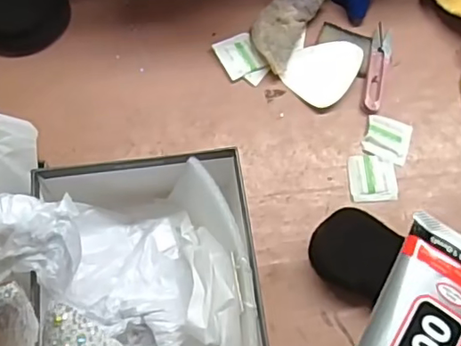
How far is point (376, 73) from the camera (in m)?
0.57
